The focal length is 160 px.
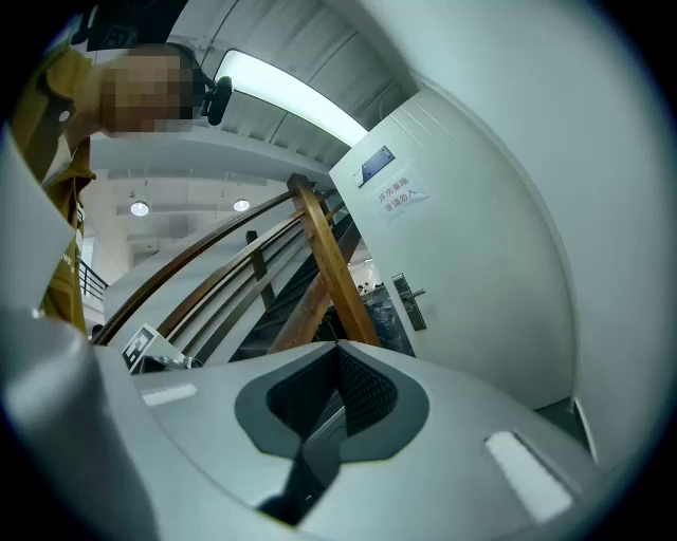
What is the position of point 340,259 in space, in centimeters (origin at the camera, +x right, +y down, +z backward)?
(0.3, -6.5, -124.4)

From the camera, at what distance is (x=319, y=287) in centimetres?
120.2

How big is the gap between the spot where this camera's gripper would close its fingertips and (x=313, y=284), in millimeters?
1091

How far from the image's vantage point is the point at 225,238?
198.5 cm

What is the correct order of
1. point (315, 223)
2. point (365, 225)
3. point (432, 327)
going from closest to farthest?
point (432, 327) < point (365, 225) < point (315, 223)

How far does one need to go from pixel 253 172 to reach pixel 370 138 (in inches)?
39.65

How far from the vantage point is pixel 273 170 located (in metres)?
1.254

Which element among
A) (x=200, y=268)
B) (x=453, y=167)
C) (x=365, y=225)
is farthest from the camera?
(x=200, y=268)

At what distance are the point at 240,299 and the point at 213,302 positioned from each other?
0.361 m

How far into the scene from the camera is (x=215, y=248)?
6.024ft

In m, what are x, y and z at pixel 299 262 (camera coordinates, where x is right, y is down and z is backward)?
(-0.718, -0.093, -2.830)

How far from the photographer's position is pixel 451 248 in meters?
0.690

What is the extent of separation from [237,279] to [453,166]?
2.527 m

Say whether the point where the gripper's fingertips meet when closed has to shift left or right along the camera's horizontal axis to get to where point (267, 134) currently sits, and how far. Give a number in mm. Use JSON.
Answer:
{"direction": "left", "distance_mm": 615}

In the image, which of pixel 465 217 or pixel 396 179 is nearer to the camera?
pixel 465 217

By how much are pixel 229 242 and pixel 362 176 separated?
2039 millimetres

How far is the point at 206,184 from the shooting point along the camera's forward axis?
6.317 feet

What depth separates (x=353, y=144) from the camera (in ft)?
3.872

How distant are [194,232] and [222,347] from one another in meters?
1.545

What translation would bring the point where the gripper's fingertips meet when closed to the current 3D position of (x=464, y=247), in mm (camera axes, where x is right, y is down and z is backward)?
(605, -149, -541)

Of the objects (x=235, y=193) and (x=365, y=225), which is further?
(x=235, y=193)

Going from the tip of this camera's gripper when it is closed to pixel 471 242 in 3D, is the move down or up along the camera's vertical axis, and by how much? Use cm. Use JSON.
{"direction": "up", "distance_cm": 17.2}

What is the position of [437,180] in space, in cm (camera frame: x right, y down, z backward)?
(49.6, -44.6, -67.9)

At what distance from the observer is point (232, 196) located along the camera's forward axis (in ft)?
7.242

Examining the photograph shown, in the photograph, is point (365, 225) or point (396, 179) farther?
point (365, 225)

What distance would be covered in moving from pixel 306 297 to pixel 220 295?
1482 mm

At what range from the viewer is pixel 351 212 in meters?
1.022
